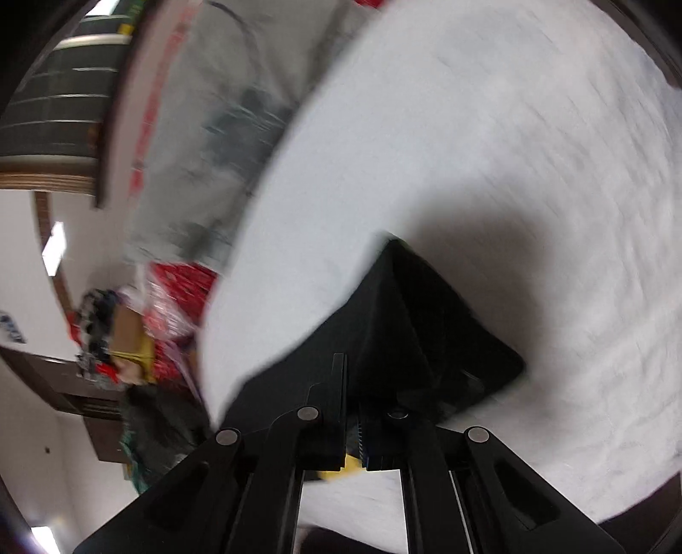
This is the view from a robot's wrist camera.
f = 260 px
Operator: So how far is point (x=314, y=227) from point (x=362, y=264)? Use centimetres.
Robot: That's roughly 8.3cm.
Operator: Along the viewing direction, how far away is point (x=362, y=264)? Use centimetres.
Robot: Its depth is about 19.4cm.
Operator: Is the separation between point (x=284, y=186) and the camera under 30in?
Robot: yep
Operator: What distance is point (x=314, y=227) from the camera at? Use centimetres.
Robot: Somewhere near 25.1cm.
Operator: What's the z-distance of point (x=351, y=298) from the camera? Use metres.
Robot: 0.191m, roughly.
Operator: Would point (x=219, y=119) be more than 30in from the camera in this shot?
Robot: nope
